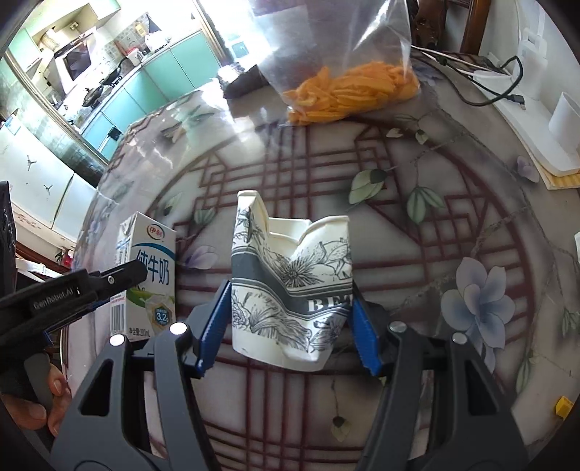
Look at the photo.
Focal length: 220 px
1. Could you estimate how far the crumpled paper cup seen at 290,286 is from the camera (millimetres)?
About 104mm.
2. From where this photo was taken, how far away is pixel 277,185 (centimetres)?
20.1cm or so.
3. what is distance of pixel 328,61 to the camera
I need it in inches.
The depth is 7.0in.
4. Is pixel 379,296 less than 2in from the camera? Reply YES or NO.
NO
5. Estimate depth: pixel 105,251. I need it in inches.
9.8in or so.
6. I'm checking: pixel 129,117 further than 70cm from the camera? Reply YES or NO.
YES
